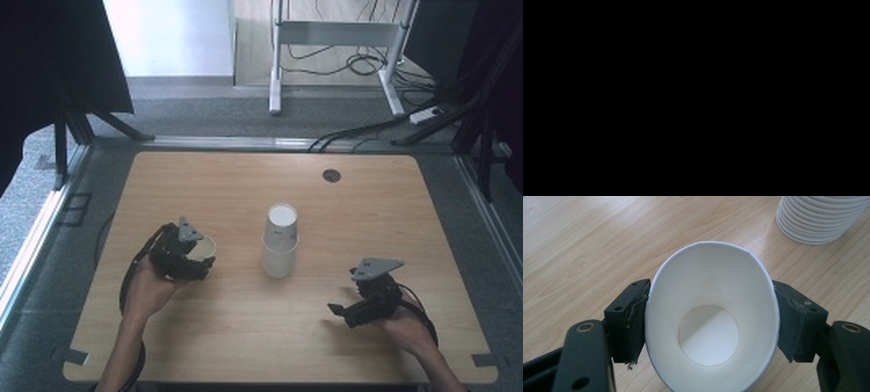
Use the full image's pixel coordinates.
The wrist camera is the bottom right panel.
Out of pixel [710, 359] and pixel [675, 381], which one is the farther away?
pixel [710, 359]
Pixel [682, 292] further away than the single paper cup located at [711, 322]?
no
What depth would a depth sensor at the camera report for pixel [845, 217]?
approx. 6.0 inches
please estimate depth for pixel [641, 254]
approx. 8.4 inches
Give the depth of pixel [734, 205] relative to the camera.
approx. 8.7 inches
What's the distance to pixel [636, 239] from the camera position?
approx. 8.9 inches
Please compute the straight-line distance between the single paper cup located at [711, 322] and pixel [710, 359].
approx. 1.2 inches
